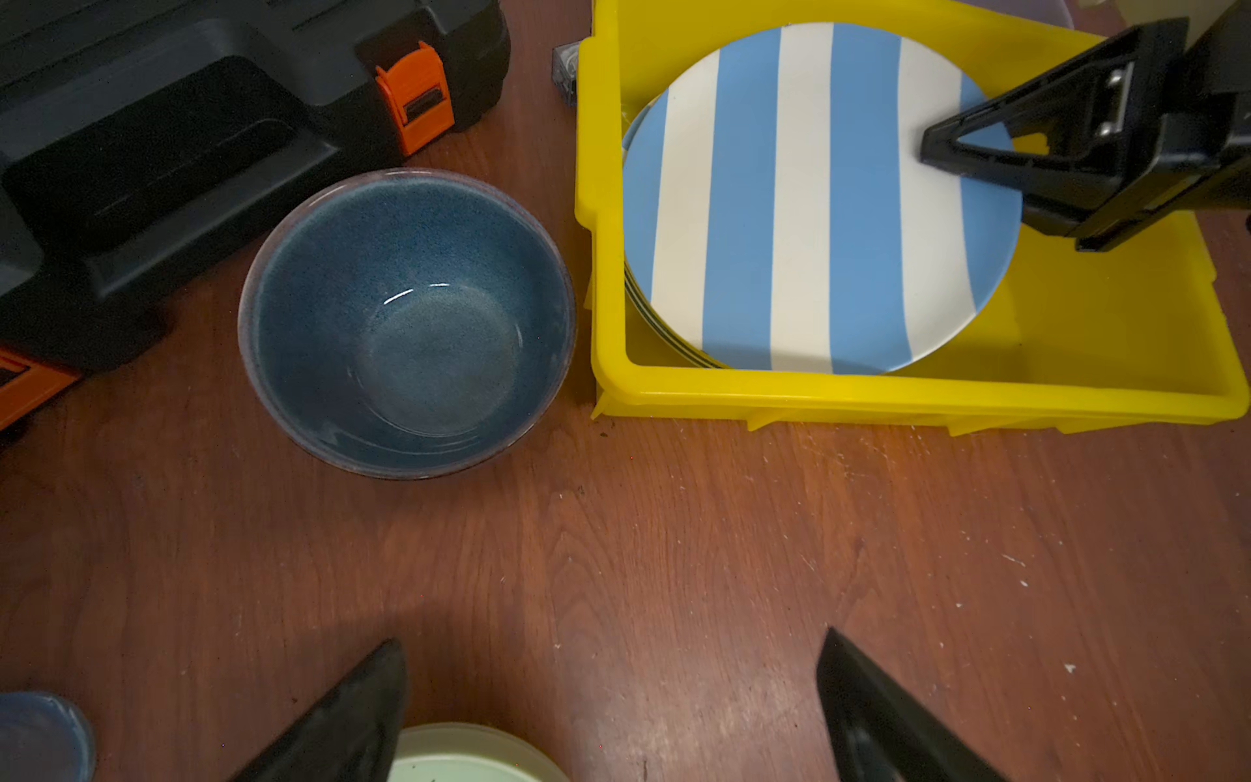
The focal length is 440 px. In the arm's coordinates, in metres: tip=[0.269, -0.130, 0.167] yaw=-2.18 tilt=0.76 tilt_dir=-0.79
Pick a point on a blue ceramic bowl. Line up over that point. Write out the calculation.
Blue ceramic bowl: at (406, 324)
Spot straight below the gripper: (561, 589)
Error right in the picture: about -0.094 m
Error up in the picture: about 0.137 m
Picture right, in the arm's axes = (cos(yaw), sin(yaw)) = (cos(-2.18), sin(-2.18)) = (-0.572, -0.820)
Picture up, in the arm's axes = (-sin(yaw), cos(yaw)) = (0.820, -0.572)
Move = error right * picture right + error up * picture up = -0.094 * (-0.572, -0.820) + 0.137 * (0.820, -0.572) = (0.166, -0.001) m
New position = tip + move = (0.269, -0.130) + (0.166, -0.001) = (0.435, -0.131) m
Length of the move = sqrt(0.166^2 + (-0.001)^2) = 0.166 m
Lined up to begin with (within 0.02 m)? 0.166 >= 0.02, so no
